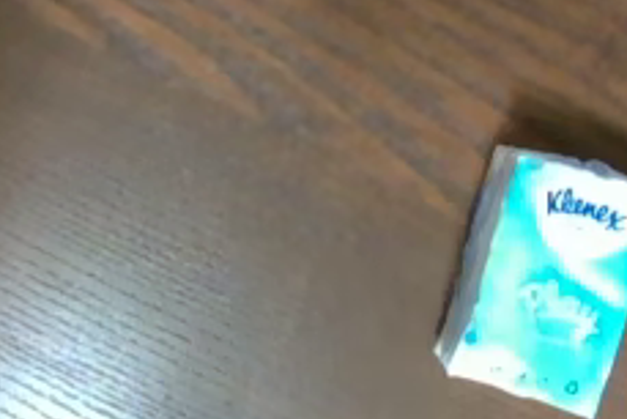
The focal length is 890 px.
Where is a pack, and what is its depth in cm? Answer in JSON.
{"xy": [554, 277], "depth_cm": 27.4}
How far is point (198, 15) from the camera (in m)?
0.303
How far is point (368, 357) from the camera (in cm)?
31.1
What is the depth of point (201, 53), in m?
0.304
